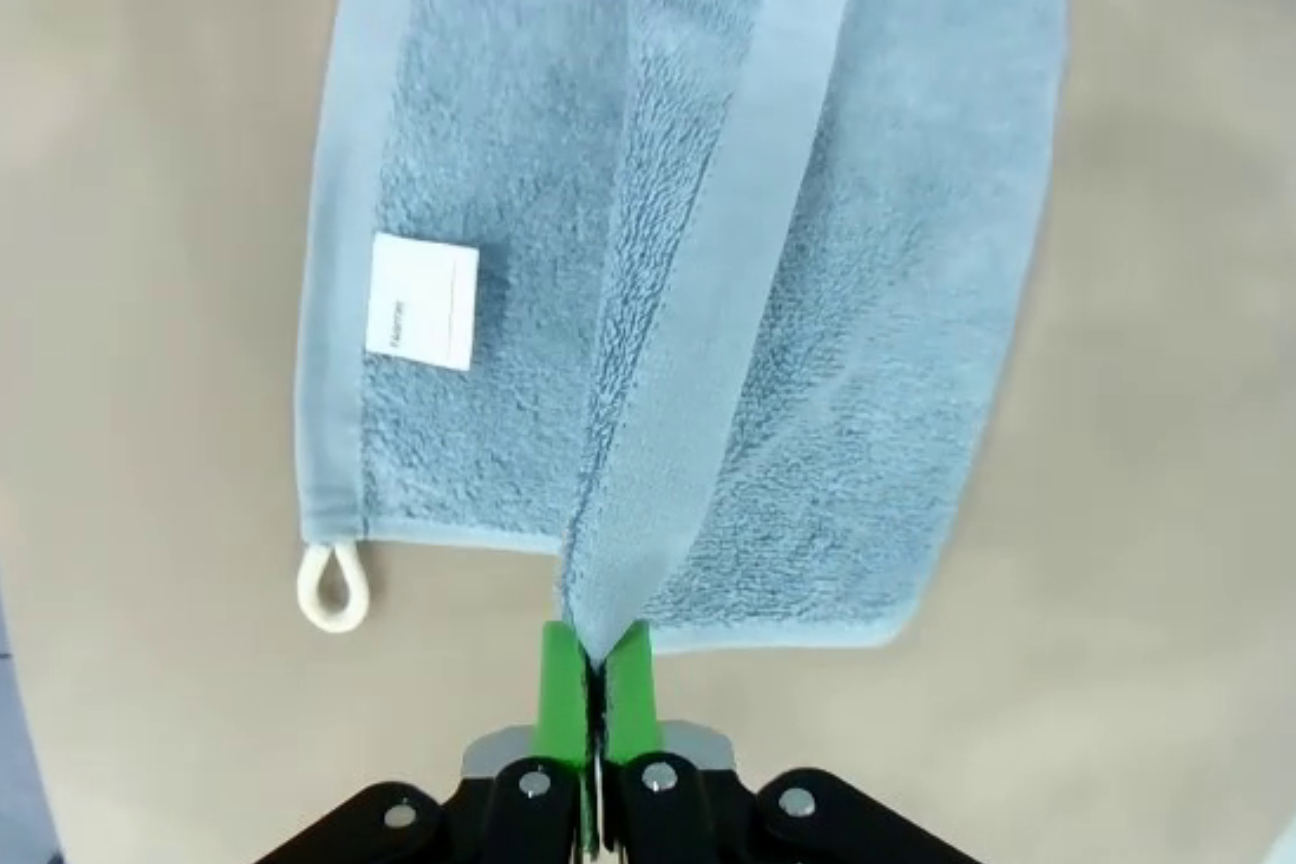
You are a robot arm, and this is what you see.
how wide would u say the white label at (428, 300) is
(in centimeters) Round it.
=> 3 cm.
